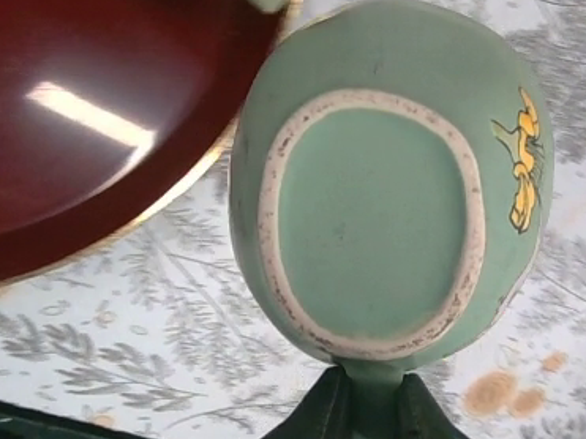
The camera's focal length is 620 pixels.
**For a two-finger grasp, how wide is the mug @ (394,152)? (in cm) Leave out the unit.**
6.4

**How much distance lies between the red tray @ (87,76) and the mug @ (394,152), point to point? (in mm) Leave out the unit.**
179

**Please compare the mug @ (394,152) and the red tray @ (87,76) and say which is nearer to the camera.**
mug

